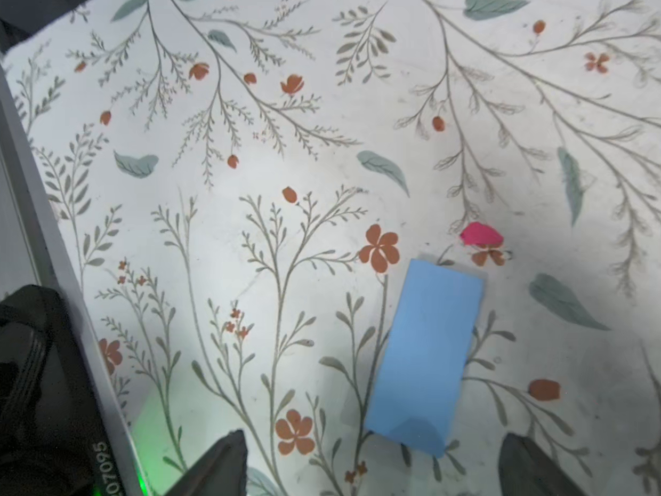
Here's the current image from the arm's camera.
(1) Could you work out how far sideways the hand has to go to line up with the blue block at x=416, y=389 (m)?
Solution: right by 0.013
(2) please estimate depth for the blue block at x=416, y=389
Answer in m. Digits only.
Solution: 0.126
